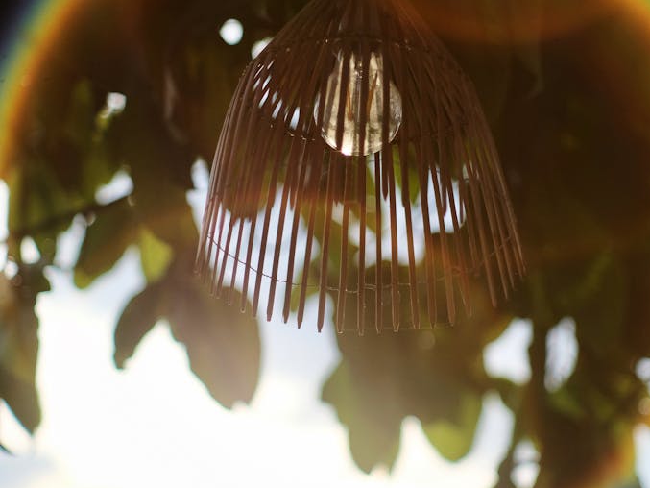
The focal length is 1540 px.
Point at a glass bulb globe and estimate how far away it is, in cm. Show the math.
Position in the image: (357, 107)
Edges: (352, 156), (372, 52)
Size in the image = √((372 − 352)² + (156 − 52)²) = 106 px
True size ≈ 8.0 cm
Depth = focal length × true size ÷ size in the image = 1540 × 8.0 ÷ 106 = 116.2 cm
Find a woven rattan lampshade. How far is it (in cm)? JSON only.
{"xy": [356, 169], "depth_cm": 125.5}
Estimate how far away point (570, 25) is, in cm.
161.6
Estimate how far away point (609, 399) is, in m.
1.803
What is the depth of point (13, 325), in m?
1.653
